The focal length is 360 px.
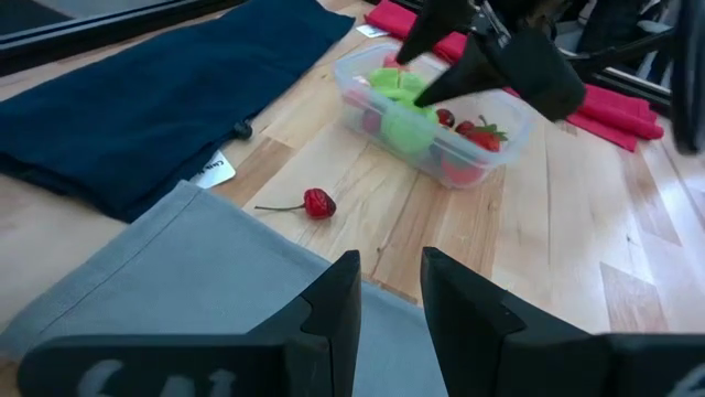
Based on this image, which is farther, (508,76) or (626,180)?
(626,180)

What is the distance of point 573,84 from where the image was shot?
0.651 feet

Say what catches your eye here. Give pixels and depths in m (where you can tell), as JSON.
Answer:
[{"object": "tupperware", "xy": [434, 116]}, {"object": "grey cloth", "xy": [188, 275], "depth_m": 0.184}, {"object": "loose cherry", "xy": [320, 203], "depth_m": 0.245}]

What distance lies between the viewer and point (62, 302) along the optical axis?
15.9 cm

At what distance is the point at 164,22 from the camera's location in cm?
39.5

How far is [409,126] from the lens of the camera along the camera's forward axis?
289 mm

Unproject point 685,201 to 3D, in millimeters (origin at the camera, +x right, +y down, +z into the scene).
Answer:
(371, -1, 398)

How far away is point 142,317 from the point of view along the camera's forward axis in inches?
6.48

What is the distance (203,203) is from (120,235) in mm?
45

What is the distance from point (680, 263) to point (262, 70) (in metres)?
0.43

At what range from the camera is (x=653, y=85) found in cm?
62.8

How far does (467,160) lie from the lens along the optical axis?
11.03 inches

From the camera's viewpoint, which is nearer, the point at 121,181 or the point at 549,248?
the point at 121,181

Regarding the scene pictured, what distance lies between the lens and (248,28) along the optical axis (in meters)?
0.41

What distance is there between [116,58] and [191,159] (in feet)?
0.47

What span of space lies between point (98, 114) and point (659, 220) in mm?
511

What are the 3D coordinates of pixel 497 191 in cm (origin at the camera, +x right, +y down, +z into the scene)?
(12.9, -1.0, 32.5)

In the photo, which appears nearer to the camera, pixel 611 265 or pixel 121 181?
pixel 121 181
